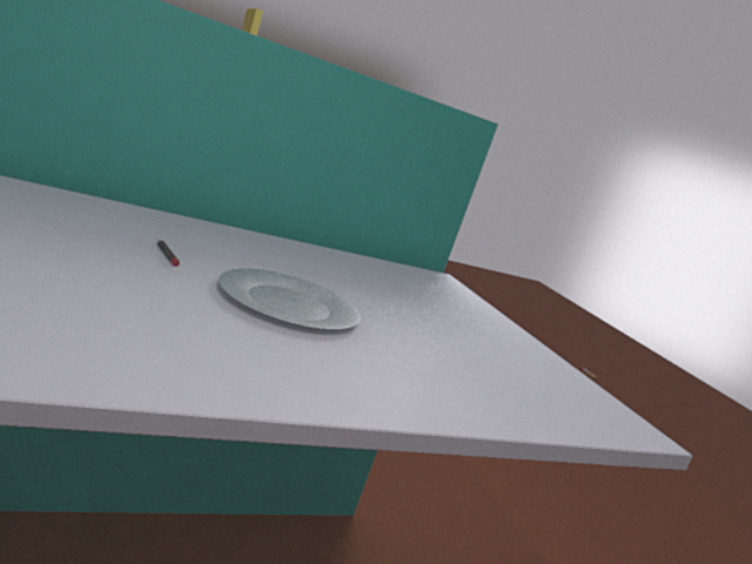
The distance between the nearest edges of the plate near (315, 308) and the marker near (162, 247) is 76 millimetres.
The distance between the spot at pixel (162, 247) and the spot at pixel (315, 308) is 300 millimetres.
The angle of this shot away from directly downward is 76°.
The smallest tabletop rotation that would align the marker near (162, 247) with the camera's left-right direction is 57°.
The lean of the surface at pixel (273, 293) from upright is 90°.
